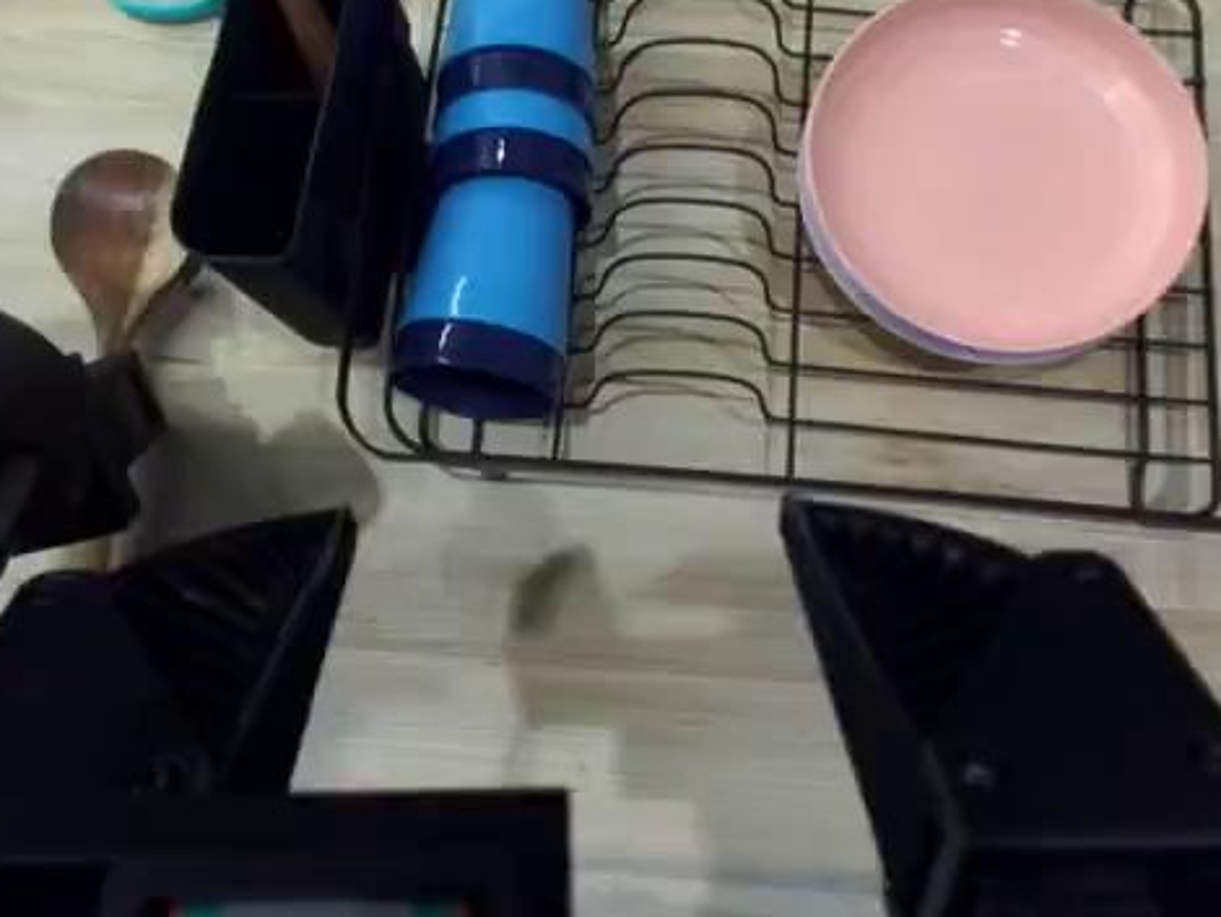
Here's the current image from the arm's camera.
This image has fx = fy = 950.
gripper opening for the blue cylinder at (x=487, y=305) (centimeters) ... 6.6
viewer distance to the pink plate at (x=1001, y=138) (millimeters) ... 447
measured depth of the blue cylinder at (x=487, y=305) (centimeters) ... 38.4
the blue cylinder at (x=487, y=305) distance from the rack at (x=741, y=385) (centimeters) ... 15.0
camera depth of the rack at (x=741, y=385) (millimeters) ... 469
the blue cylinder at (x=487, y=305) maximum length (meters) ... 0.111
